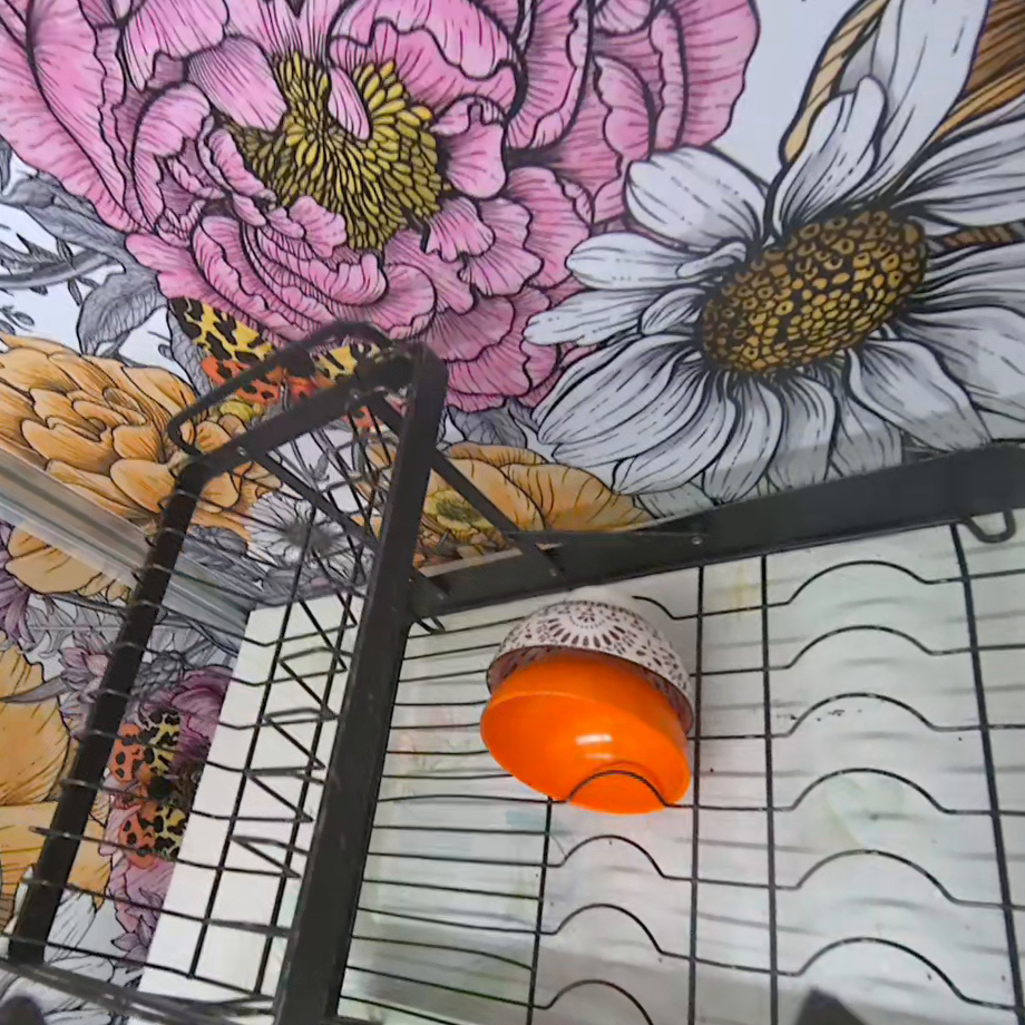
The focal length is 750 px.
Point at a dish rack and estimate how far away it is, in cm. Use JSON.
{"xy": [394, 907], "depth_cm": 50.5}
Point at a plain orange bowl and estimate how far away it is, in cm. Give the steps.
Pixel: (565, 698)
Edge pixels: (489, 705), (686, 754)
Apparent size = sqrt((686 - 489)^2 + (754 - 705)^2) = 203 px
Physical size ≈ 10.3 cm
Distance from the camera = focal length * physical size / apparent size = 750 * 10.3 / 203 = 38.1 cm
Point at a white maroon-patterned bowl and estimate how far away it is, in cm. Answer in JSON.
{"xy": [581, 623], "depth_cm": 38.4}
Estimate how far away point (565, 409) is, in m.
0.466
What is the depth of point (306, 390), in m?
0.507
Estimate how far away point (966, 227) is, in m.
0.311
